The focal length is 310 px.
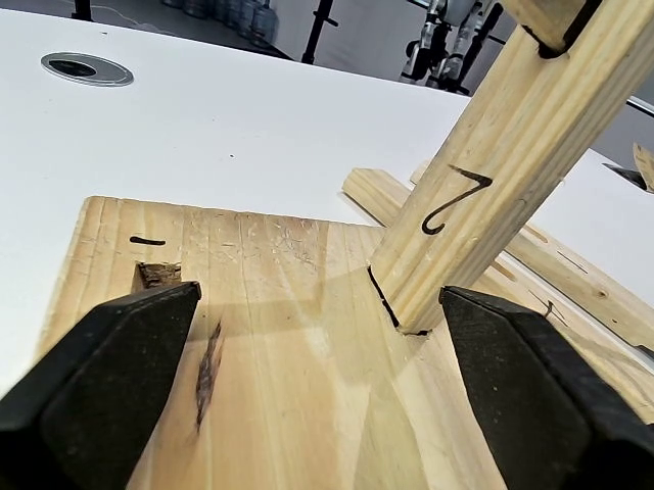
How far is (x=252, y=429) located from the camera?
0.09 metres

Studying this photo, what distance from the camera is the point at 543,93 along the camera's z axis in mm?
99

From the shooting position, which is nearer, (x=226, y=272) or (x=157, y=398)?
(x=157, y=398)

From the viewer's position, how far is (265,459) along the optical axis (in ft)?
0.28

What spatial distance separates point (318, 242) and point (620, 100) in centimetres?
11.6

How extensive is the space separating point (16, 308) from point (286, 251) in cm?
10.2

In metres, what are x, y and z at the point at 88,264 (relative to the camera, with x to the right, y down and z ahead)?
(-0.081, -0.001, 0.106)

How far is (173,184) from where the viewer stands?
18.9cm

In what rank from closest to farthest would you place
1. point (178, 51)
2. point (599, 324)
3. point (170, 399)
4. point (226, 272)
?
point (170, 399), point (226, 272), point (599, 324), point (178, 51)

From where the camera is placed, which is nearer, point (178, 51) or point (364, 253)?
point (364, 253)

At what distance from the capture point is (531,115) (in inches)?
3.99

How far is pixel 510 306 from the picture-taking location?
76 millimetres

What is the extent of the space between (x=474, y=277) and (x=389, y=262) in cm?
3.5

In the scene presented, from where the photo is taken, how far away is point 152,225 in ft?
0.41

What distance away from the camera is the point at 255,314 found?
114mm

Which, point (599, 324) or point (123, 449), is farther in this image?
point (599, 324)

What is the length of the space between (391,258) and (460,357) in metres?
0.06

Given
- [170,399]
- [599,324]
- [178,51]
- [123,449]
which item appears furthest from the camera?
[178,51]

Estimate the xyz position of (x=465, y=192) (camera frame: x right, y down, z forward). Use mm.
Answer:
(52, -28, 116)

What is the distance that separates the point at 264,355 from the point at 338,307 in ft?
0.12

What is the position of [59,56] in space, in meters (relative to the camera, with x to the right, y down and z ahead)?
(-0.221, -0.175, 0.252)

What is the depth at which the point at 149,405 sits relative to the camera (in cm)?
7.2

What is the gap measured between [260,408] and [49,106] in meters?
0.25
